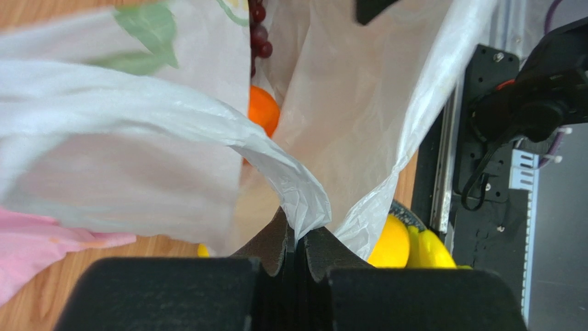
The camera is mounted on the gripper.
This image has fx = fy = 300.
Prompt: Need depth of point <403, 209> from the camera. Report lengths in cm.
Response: About 32.6 cm

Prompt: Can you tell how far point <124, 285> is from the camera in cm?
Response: About 3.1 cm

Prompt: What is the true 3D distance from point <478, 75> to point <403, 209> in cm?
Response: About 21.1 cm

